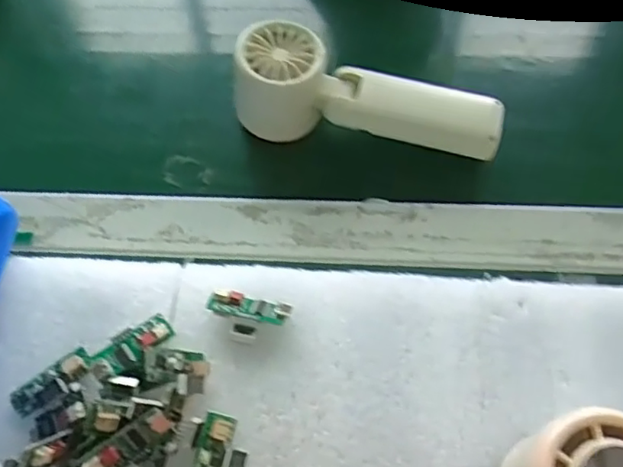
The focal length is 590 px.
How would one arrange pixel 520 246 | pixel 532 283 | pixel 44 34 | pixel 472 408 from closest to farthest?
1. pixel 472 408
2. pixel 532 283
3. pixel 520 246
4. pixel 44 34

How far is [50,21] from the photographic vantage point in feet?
2.370

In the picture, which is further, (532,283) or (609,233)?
(609,233)

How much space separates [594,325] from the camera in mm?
287

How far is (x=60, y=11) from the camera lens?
2.383 ft

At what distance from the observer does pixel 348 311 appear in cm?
29.3

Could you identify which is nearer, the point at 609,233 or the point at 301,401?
the point at 301,401

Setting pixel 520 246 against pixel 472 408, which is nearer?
pixel 472 408

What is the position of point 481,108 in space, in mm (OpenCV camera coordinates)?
(101, -74, 352)

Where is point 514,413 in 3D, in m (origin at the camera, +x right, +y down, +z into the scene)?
(0.091, 0.080, 0.266)

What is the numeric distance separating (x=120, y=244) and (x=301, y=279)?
0.120 m

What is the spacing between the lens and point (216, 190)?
379 mm

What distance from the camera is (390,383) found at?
276 millimetres

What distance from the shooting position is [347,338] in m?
0.286

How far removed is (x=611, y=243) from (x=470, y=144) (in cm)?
9.8

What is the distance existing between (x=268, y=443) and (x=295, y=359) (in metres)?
0.040

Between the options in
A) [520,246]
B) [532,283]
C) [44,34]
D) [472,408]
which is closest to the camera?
[472,408]

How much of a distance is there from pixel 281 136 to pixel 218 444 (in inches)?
7.91

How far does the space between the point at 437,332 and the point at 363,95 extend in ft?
0.503

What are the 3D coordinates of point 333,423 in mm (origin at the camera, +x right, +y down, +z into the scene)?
(10, 86, 269)

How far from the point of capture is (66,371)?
278 millimetres

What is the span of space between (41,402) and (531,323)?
232mm

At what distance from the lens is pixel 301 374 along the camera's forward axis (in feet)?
0.917
